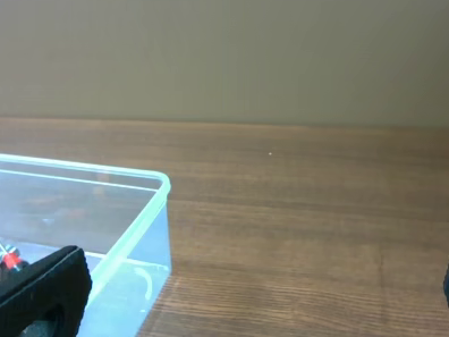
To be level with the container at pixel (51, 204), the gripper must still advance 22.9 cm.
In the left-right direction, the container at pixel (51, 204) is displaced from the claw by 21.9 cm to the left.
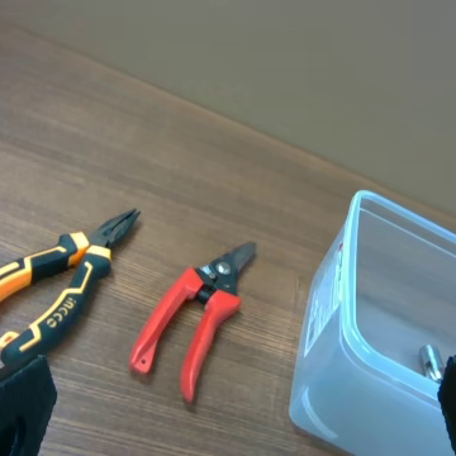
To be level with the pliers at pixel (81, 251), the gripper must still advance 18.2 cm.
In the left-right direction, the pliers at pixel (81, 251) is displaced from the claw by 11.9 cm to the left.
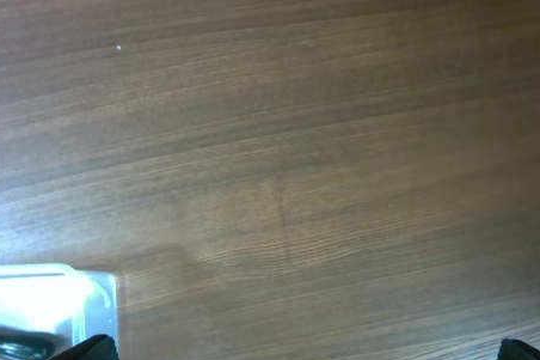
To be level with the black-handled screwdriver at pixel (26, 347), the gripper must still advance 21.3 cm.
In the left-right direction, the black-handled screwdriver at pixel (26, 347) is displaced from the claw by 27.6 cm to the left.
